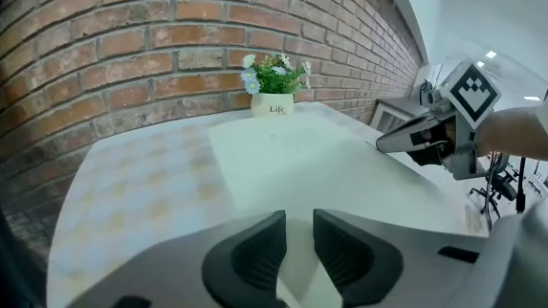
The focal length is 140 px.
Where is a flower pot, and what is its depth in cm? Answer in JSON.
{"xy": [266, 105], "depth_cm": 36.3}
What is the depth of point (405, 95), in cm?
183.3
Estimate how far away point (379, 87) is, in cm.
100.5
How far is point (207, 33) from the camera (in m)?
0.26
